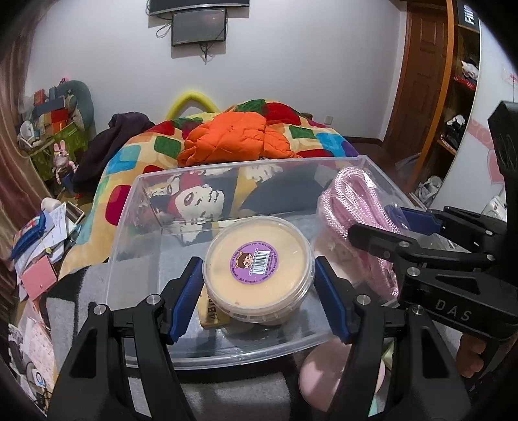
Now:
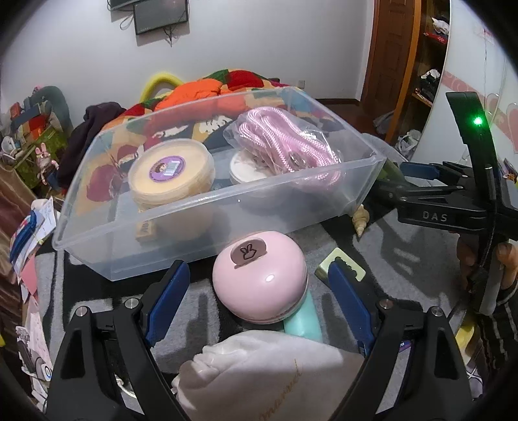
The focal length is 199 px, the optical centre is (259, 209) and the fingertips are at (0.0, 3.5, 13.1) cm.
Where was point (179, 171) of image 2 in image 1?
[271, 269]
